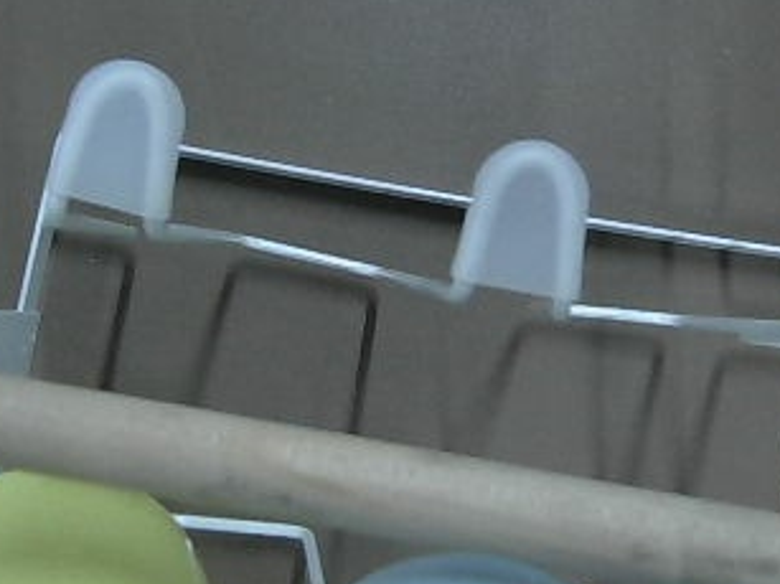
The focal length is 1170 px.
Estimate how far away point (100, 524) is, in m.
0.23
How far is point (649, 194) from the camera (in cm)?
35.1
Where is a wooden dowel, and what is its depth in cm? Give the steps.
Location: (207, 460)
Edges: (450, 545), (466, 458)
Apparent size = sqrt((466 - 450)^2 + (545 - 458)^2) = 88 px
Physical size: about 1.3 cm
Depth = focal length * physical size / apparent size = 1170 * 1.3 / 88 = 17.3 cm
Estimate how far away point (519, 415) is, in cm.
34.2
